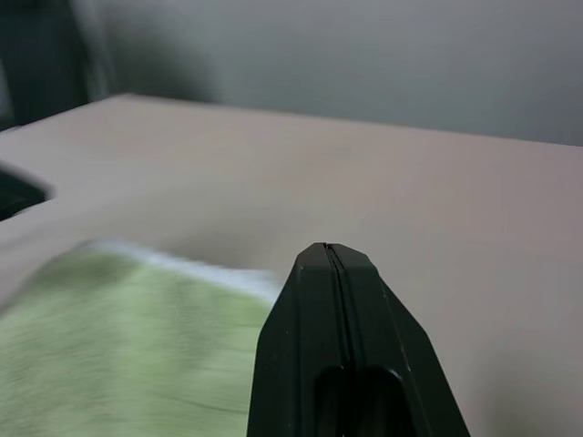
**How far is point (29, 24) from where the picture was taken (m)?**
Point (29, 24) sits about 0.810 metres away.

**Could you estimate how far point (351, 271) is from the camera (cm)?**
Maybe 7.4 centimetres.

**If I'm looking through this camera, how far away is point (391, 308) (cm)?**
It's 6.8 centimetres away.

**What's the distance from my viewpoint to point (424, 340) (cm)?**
6.4 centimetres, roughly.

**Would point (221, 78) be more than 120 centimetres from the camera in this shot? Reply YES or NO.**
NO.

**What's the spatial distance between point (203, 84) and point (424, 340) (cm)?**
Around 87.8 centimetres.

